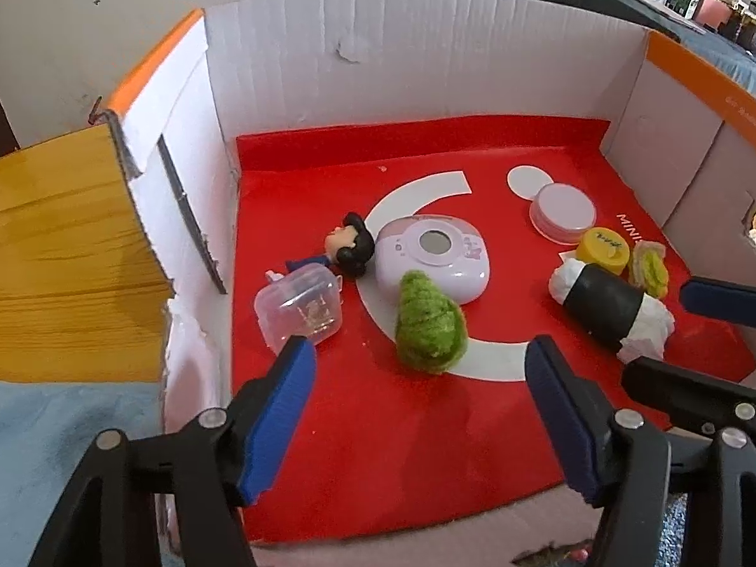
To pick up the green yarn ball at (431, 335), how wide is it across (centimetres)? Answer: 2.5 cm
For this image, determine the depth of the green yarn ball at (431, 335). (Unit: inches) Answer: 5.3 in
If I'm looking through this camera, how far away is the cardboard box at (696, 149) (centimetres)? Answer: 19.3 cm
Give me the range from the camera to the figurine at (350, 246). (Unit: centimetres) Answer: 17.1 cm
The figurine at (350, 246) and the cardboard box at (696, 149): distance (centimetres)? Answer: 21.2 cm
